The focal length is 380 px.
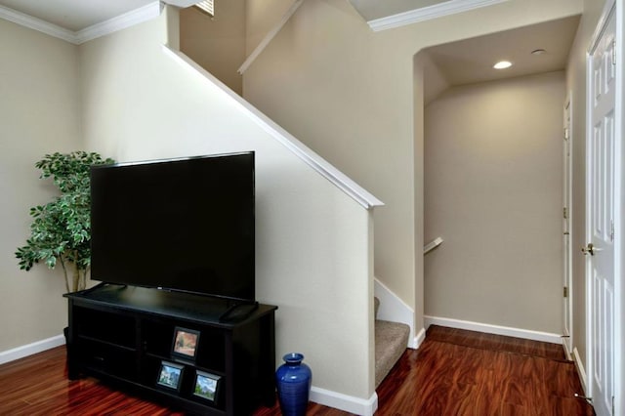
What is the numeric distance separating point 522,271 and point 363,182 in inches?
67.4

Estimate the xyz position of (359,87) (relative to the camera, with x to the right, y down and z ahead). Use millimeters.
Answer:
(400, -1019, 3244)

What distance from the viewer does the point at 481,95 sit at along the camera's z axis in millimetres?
3621

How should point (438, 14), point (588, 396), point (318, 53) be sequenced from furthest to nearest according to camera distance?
point (318, 53) → point (438, 14) → point (588, 396)

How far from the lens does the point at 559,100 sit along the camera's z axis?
10.9 feet

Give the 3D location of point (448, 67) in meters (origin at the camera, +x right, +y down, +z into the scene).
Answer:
(1.18, -1.21, 3.32)

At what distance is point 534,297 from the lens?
345 centimetres

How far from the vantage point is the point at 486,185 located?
11.9 ft

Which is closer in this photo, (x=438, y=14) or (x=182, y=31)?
(x=438, y=14)

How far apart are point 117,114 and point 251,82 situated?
1352mm

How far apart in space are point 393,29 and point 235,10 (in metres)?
2.00

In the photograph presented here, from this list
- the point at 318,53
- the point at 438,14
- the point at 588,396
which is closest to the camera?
the point at 588,396

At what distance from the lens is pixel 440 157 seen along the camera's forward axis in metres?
3.82

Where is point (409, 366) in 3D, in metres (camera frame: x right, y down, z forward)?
(0.70, 1.14, 2.76)

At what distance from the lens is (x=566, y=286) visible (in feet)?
10.4

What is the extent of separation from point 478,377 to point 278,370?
4.60ft

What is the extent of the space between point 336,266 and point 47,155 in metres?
2.50

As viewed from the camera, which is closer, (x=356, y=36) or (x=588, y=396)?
(x=588, y=396)

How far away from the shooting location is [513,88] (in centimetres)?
350

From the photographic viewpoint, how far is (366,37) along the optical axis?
3207mm

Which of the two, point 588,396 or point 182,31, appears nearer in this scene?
point 588,396

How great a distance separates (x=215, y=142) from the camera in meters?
2.64

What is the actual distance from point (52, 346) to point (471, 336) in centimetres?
362
